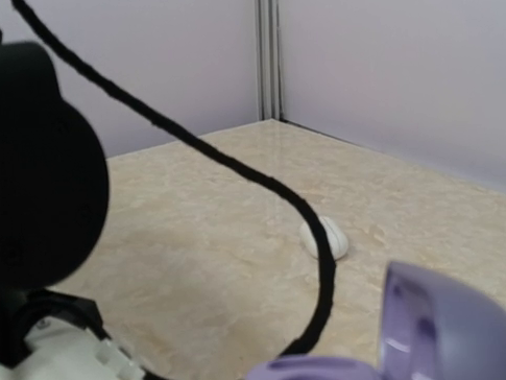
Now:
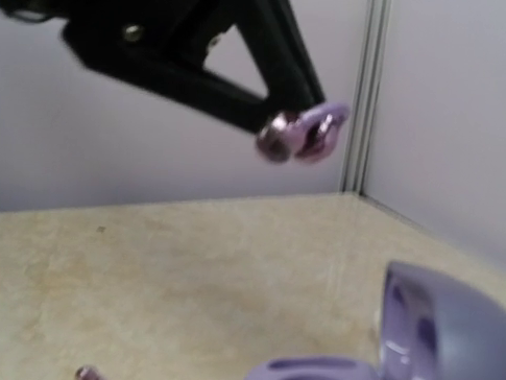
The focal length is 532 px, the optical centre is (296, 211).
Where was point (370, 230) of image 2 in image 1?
[293, 150]
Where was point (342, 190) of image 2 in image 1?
[261, 119]
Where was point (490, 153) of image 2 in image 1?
[398, 54]
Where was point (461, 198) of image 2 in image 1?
[378, 104]
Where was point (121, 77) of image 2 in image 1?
moved
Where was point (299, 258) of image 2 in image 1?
[225, 189]
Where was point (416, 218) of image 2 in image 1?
[338, 132]
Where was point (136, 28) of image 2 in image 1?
moved
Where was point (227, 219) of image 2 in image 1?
[149, 167]
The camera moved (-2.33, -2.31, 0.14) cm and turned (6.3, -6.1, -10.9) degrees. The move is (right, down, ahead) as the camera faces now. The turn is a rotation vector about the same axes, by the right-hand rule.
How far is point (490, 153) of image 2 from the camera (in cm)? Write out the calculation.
In image 1: (398, 54)
Lens distortion: too large to triangulate
Depth by eye ~ 77.4 cm
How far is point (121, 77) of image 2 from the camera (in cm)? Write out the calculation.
In image 1: it moved, so can't triangulate
Depth by eye ~ 16.6 cm
